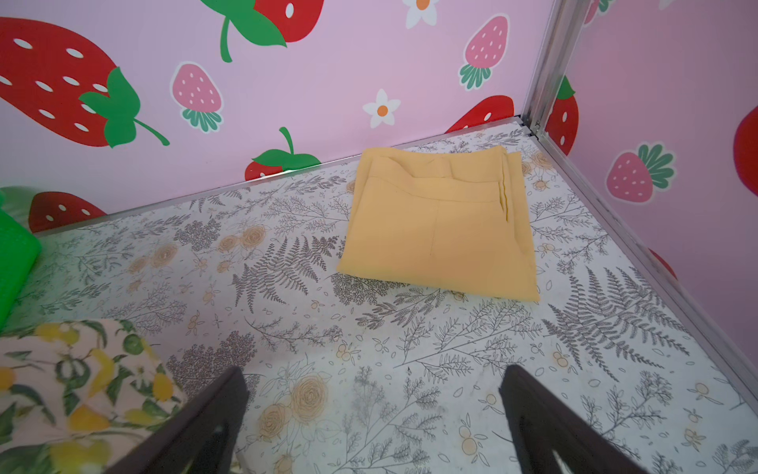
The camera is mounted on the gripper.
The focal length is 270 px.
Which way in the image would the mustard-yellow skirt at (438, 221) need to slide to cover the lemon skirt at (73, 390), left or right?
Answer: Left.
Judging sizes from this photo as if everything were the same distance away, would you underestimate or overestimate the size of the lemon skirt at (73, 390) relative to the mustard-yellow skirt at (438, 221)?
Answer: Overestimate.
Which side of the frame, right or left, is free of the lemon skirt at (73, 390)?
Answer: Right.
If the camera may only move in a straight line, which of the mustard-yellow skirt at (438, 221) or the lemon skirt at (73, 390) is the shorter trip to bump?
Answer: The lemon skirt.
